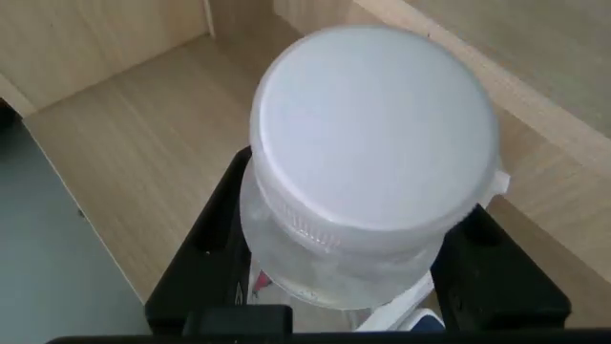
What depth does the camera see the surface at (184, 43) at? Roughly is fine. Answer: Roughly 56 cm.
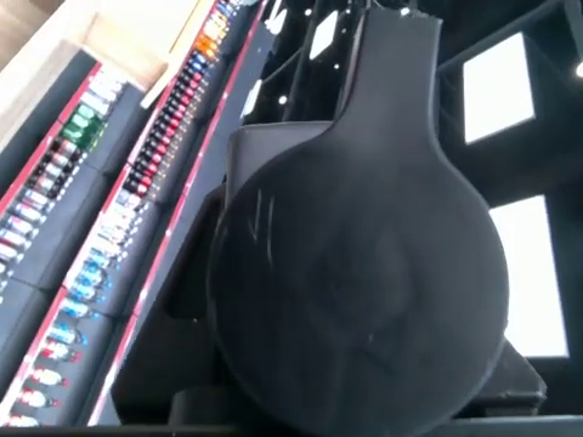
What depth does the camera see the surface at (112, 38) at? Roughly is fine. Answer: Roughly 72 cm.
